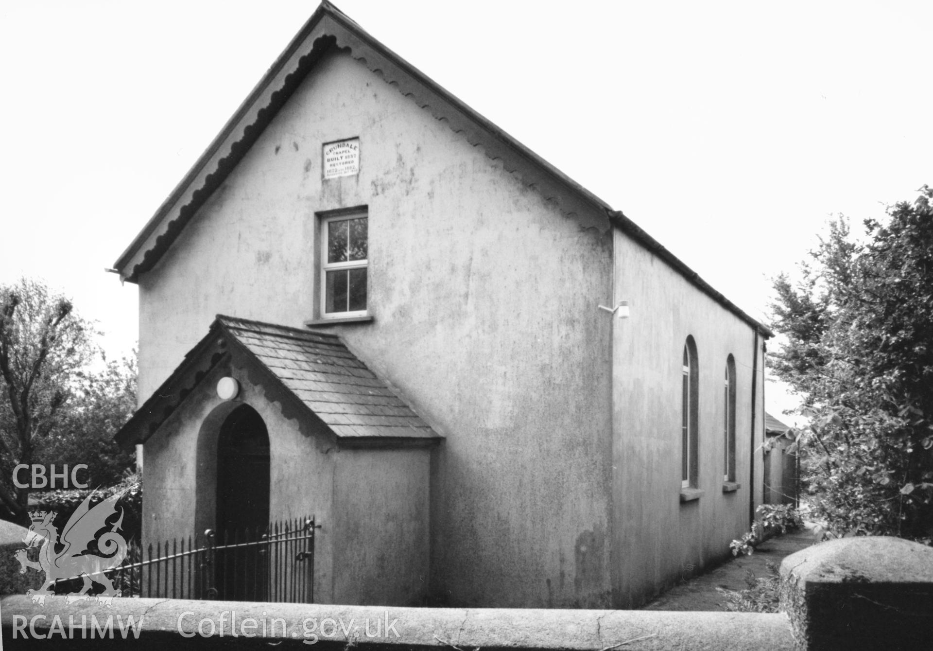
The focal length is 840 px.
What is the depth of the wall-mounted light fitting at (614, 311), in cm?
1041.4
